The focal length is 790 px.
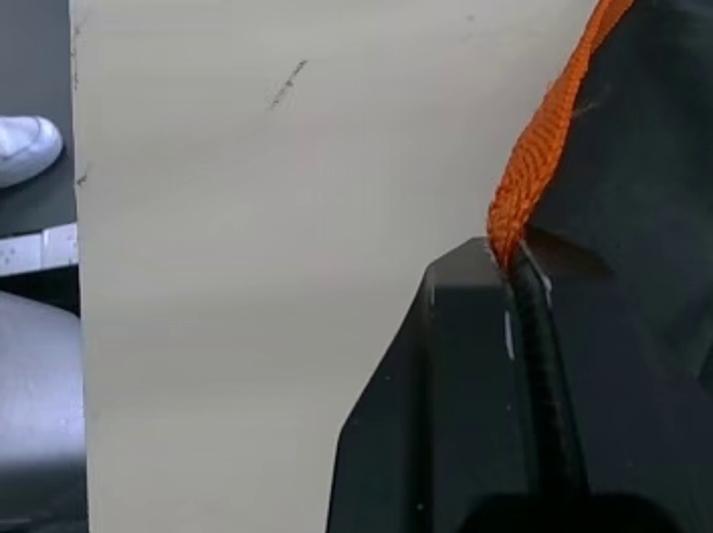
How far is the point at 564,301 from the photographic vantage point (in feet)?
0.238

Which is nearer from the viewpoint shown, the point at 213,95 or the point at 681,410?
the point at 681,410

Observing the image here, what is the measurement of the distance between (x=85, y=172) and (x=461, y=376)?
0.336 feet

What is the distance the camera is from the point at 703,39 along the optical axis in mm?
156

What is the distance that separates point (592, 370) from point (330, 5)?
12.5 centimetres

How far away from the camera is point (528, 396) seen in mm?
66

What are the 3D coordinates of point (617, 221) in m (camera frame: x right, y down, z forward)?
(0.044, -0.008, 0.129)

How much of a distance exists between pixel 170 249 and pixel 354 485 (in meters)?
0.082

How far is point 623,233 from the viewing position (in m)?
0.128

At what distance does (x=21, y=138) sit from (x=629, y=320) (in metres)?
1.081

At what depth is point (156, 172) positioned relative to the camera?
0.146 m

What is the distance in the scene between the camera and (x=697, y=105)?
146 mm

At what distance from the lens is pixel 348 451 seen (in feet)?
0.214

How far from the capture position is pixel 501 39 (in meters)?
0.163

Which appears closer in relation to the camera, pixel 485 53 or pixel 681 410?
pixel 681 410

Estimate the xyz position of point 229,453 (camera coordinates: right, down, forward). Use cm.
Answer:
(-1.8, 2.6, 11.7)

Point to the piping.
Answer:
(518, 210)
